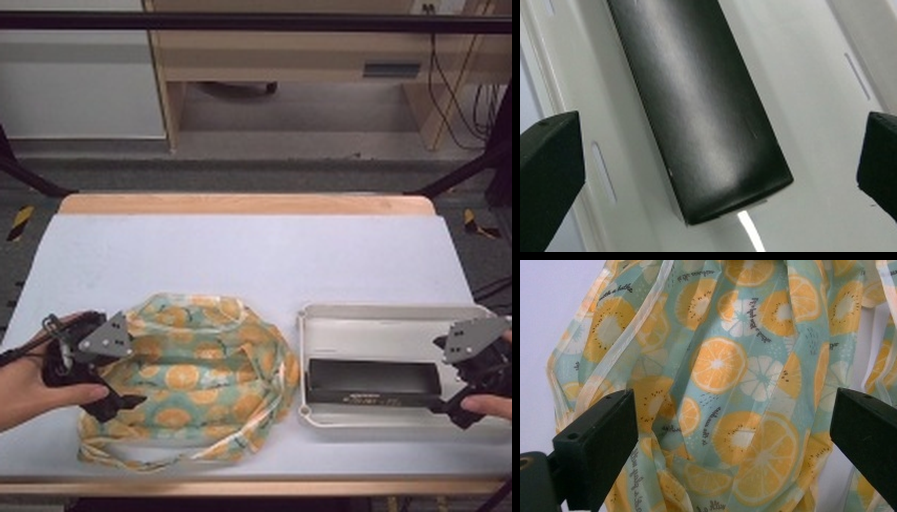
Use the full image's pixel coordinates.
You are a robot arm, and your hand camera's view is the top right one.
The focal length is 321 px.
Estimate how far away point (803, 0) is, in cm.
22.4
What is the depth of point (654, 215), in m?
0.172
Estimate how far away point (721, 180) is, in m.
0.128
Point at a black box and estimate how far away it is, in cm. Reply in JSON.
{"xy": [699, 89], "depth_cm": 13.6}
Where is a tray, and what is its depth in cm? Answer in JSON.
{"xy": [824, 149], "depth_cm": 20.0}
